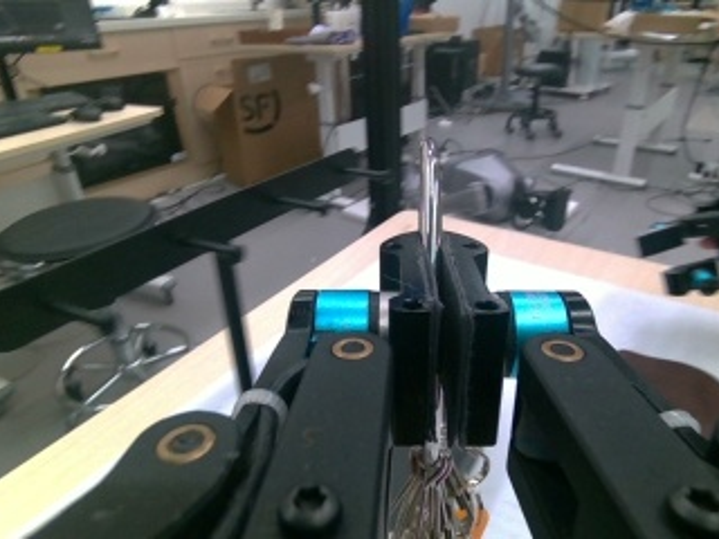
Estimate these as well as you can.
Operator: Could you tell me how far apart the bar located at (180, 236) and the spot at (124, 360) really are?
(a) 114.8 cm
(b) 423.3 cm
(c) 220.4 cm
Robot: a
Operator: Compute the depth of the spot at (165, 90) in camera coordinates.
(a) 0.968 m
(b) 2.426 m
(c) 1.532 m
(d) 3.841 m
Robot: b
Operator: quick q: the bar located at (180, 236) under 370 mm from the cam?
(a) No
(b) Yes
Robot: b
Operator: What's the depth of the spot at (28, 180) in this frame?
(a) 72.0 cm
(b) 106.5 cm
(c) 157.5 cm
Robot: c
